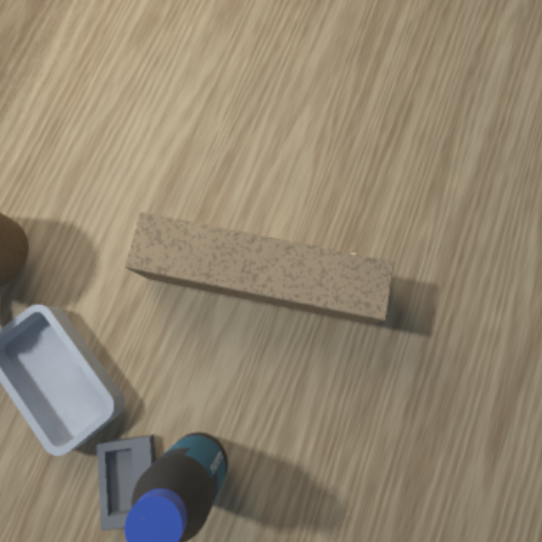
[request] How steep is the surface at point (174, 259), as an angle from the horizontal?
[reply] 0 degrees.
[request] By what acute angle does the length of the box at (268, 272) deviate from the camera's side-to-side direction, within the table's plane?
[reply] 12 degrees.
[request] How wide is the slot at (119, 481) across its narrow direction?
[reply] 2.1 centimetres.
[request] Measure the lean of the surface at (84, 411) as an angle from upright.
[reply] 90 degrees.
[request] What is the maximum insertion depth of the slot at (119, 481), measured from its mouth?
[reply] 0.9 centimetres.
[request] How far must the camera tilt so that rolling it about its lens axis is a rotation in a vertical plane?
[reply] 81 degrees.
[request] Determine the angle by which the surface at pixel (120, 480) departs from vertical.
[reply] 90 degrees.
